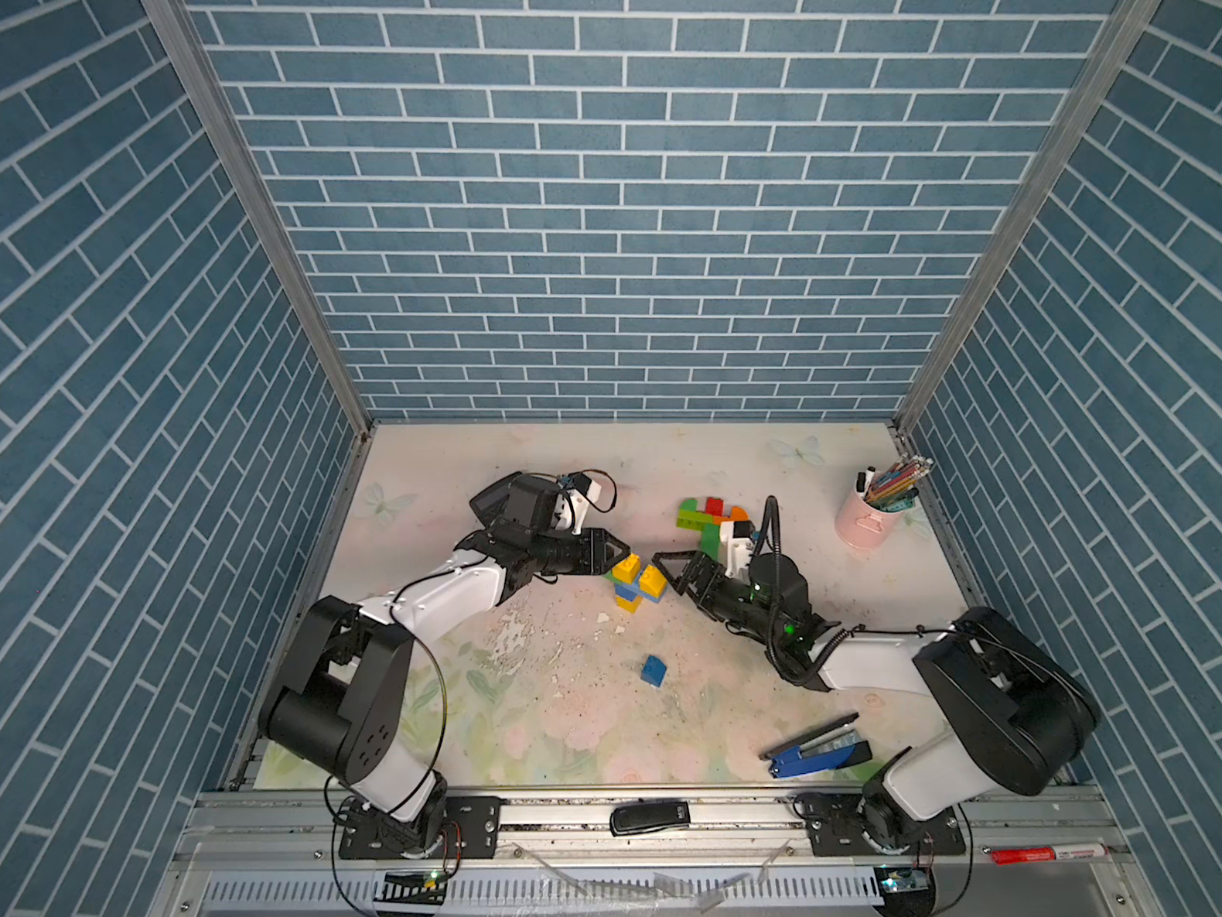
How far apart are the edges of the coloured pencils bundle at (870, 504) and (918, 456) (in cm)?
11.7
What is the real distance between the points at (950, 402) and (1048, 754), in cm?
82.9
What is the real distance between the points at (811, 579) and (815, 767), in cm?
31.2
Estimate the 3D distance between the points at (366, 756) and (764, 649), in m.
0.461
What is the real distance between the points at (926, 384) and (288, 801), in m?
1.325
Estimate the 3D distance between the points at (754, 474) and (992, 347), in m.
0.468
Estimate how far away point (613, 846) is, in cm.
74.3
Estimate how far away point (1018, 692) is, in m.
0.485
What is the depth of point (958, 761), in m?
0.532
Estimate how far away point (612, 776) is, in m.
0.800
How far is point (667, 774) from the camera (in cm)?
80.0
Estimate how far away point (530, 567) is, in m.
0.707
